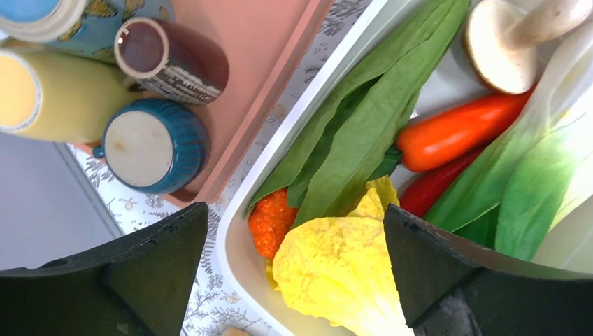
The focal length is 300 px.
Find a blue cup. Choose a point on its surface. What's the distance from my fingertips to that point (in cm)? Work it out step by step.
Where the fingertips would meet: pixel (293, 209), depth ≈ 14.9 cm
Blue cup: pixel (153, 148), depth ≈ 24.4 cm
Forward = object depth − fingertip depth = 24.4 − 14.9 = 9.5 cm
Right of the fingertips ≈ -11.6 cm
Down from the fingertips ≈ -3.7 cm
Straight-line distance = √(forward² + right² + down²) = √(9.5² + (-11.6)² + (-3.7)²) = 15.4 cm
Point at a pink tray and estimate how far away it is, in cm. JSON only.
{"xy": [262, 29], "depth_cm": 28.1}
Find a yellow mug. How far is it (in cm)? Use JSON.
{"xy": [64, 94], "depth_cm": 22.2}
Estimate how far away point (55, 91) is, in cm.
21.6
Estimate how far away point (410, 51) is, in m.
0.24
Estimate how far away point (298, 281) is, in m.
0.24
